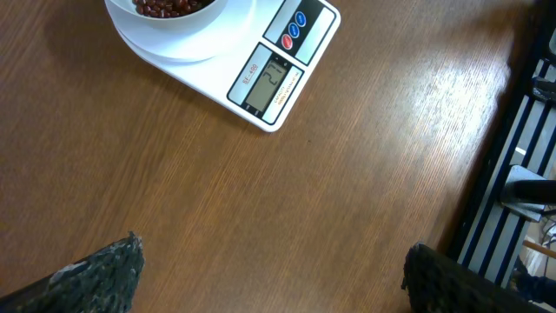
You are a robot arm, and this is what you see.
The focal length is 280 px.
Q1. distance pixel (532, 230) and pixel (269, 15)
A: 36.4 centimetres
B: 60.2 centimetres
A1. A: 36.4 centimetres

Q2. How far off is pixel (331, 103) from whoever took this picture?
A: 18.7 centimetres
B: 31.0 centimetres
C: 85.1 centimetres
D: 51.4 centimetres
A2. B: 31.0 centimetres

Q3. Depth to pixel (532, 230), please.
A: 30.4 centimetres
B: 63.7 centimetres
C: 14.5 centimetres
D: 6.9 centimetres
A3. A: 30.4 centimetres

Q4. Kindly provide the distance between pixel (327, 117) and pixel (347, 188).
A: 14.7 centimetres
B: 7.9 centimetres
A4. B: 7.9 centimetres

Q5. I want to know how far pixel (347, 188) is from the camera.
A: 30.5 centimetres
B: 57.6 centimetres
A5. A: 30.5 centimetres

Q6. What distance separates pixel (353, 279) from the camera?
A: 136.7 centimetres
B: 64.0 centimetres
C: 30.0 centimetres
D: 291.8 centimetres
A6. C: 30.0 centimetres

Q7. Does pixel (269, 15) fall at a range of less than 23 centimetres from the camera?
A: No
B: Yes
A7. A: No

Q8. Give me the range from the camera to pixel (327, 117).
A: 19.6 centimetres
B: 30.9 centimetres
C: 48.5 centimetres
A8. B: 30.9 centimetres

